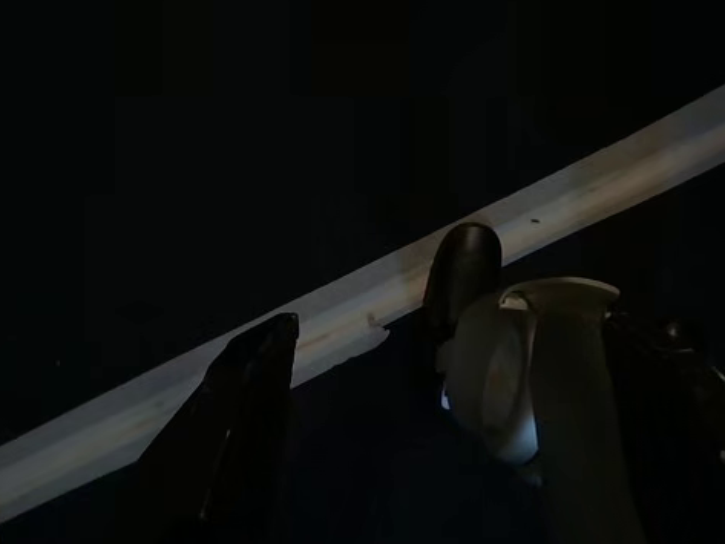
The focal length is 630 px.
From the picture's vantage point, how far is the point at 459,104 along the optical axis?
59.8cm

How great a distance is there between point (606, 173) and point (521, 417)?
0.41 meters

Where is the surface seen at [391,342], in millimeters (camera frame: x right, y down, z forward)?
(29, 69, 609)

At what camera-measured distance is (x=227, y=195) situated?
61.3 centimetres

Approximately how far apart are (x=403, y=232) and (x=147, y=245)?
248mm

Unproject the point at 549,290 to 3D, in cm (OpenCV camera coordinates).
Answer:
(7.4, 0.7, 24.0)

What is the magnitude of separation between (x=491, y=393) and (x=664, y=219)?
1.359 ft

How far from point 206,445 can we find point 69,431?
63.2 centimetres

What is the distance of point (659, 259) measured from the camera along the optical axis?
0.59 meters

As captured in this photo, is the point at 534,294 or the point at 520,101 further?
the point at 520,101

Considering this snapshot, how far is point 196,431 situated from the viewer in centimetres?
7.7

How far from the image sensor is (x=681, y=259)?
595 millimetres

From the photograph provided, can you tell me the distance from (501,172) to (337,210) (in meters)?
0.17

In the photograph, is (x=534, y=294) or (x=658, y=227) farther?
(x=658, y=227)

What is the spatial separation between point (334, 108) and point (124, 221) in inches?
9.06

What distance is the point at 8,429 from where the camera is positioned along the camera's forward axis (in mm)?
631

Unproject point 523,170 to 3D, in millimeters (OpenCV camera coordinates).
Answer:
(160, -101, 606)

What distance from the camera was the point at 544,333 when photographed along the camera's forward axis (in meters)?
0.19

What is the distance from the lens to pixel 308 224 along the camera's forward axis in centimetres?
61.5

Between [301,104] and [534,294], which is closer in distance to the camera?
[534,294]

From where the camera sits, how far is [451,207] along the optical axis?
1.994 ft
